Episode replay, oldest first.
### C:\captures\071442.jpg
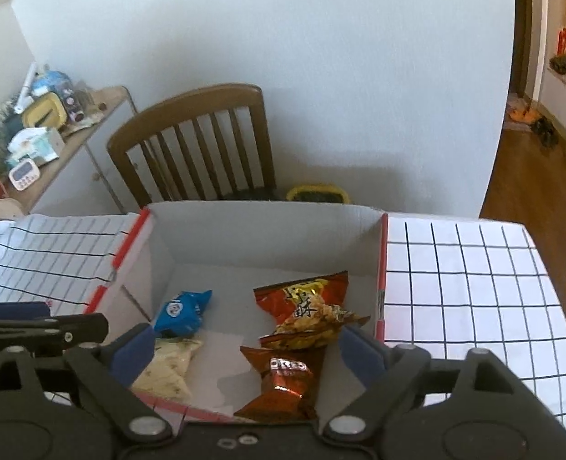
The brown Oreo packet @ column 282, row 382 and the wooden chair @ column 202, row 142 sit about 82 cm from each other.
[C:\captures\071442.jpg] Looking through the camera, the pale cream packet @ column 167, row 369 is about 31 cm away.
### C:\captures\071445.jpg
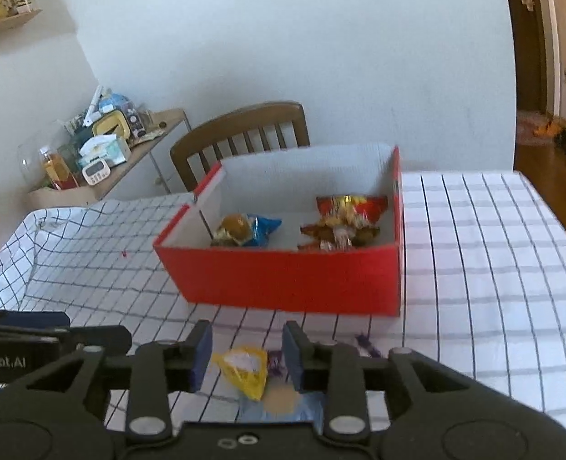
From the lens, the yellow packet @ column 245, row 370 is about 30 cm away.
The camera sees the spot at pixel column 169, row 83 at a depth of 120 cm.
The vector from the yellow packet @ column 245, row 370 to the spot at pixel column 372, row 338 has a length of 14 cm.
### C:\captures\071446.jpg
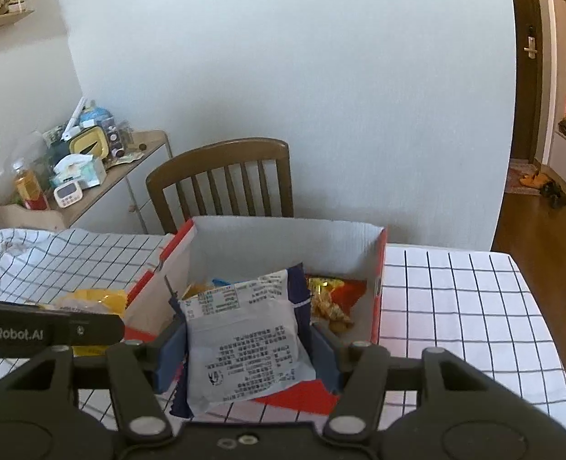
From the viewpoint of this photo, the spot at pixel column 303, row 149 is 118 cm away.
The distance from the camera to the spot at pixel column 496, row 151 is 102 cm.
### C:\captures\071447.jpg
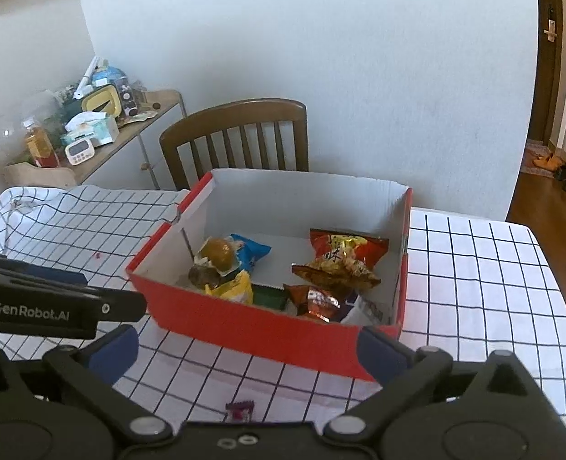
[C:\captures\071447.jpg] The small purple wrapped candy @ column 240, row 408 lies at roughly 31 cm from the camera.
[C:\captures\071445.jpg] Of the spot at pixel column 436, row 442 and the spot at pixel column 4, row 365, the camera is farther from the spot at pixel column 4, row 365.
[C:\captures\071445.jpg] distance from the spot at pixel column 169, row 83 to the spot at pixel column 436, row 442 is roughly 139 cm
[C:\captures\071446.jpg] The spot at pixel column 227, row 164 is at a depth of 104 cm.
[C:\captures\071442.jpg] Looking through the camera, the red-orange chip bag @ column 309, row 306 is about 31 cm away.
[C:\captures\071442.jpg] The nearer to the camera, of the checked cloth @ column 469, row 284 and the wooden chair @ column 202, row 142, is the checked cloth.
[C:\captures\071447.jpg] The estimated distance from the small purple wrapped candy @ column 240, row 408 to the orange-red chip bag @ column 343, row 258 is 20 cm.
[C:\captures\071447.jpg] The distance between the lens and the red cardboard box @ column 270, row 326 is 29 cm.
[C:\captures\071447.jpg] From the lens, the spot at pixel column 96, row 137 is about 85 cm away.
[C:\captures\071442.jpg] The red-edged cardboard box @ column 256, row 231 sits 38 cm from the camera.
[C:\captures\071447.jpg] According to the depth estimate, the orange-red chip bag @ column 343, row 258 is 38 cm from the camera.
